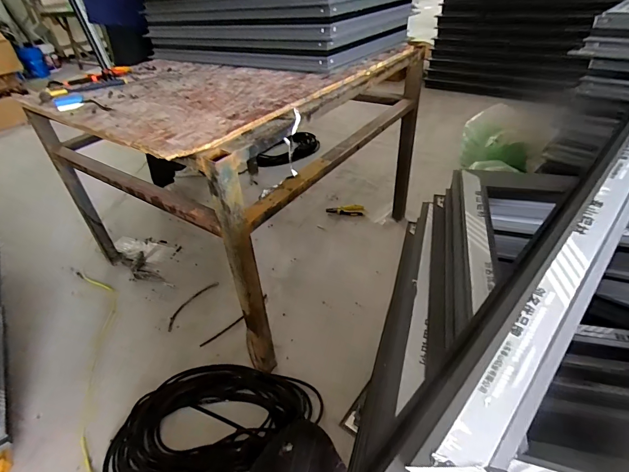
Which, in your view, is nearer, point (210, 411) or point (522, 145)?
point (210, 411)

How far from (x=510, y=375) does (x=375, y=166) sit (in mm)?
1994

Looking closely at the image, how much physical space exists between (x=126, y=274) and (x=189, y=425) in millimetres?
748

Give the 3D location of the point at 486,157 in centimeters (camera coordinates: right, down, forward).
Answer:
(82.9, -38.4, 179.5)

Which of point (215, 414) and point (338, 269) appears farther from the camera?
point (338, 269)

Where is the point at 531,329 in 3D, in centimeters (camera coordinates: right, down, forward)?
(15.7, 6.8, 27.2)

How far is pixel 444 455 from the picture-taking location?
8.17 inches

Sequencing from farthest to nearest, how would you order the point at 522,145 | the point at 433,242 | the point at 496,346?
the point at 522,145 → the point at 433,242 → the point at 496,346

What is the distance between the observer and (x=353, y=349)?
3.802 feet

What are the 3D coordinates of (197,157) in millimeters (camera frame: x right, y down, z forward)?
(-227, -152, 669)

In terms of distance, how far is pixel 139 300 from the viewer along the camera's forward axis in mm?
1335

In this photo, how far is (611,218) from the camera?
368 millimetres

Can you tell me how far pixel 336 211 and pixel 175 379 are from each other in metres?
1.037

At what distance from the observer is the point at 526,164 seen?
1.842 metres

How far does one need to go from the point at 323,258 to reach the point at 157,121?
897 millimetres

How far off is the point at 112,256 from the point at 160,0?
1030 millimetres

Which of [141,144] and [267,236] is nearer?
[141,144]

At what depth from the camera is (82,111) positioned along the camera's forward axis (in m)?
0.895

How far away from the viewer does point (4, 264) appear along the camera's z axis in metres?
1.794

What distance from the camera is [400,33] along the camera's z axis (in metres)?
1.254

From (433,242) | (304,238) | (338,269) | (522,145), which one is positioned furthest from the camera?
(522,145)

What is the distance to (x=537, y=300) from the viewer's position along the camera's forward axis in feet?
0.961

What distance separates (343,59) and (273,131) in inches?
16.73
